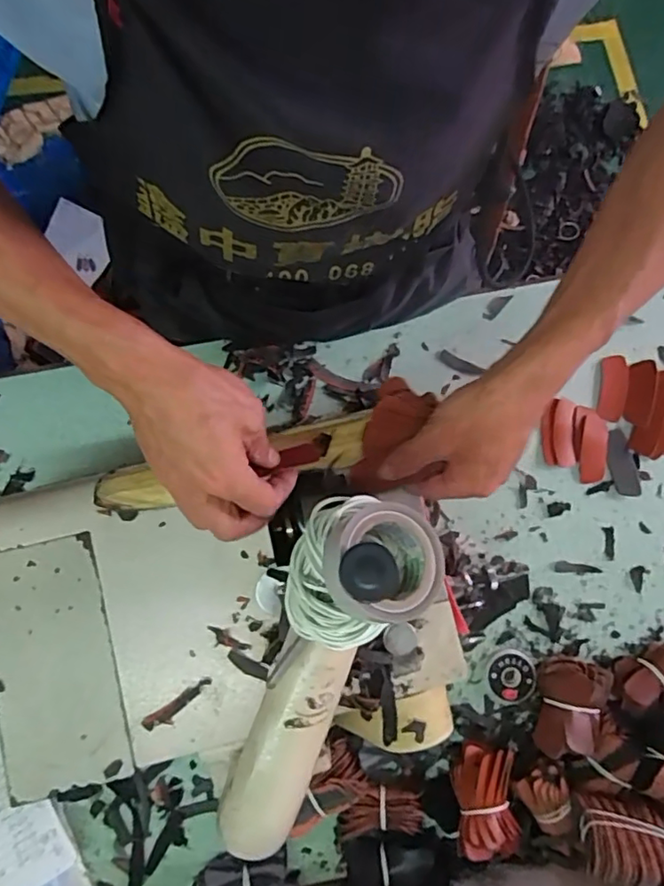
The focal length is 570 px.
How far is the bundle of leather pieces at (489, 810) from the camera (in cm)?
50.2
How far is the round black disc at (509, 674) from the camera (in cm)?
56.2
